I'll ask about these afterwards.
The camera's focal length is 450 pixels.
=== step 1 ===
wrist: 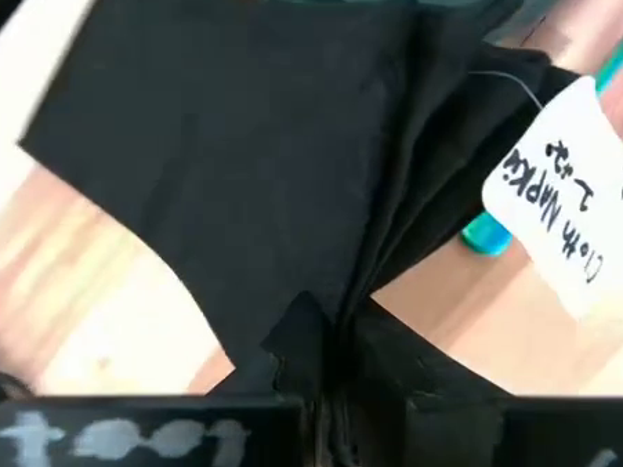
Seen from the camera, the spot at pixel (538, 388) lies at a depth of 7.3 inches.
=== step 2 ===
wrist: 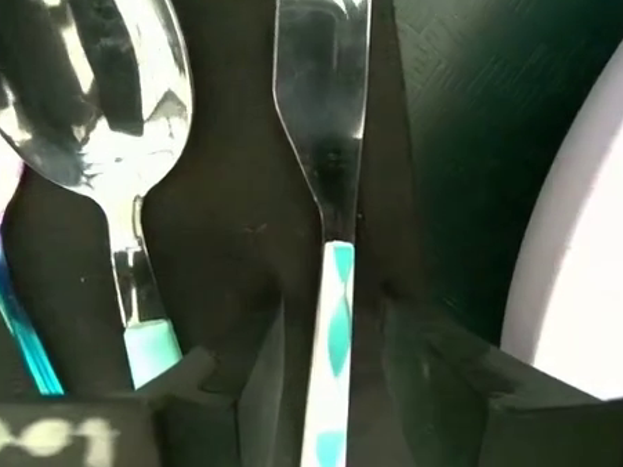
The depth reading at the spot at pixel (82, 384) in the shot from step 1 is 8.8 inches.
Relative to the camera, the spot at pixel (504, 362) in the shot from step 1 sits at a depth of 7.4 inches.
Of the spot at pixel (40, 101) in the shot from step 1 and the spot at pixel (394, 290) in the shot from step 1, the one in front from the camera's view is the spot at pixel (394, 290) in the shot from step 1.
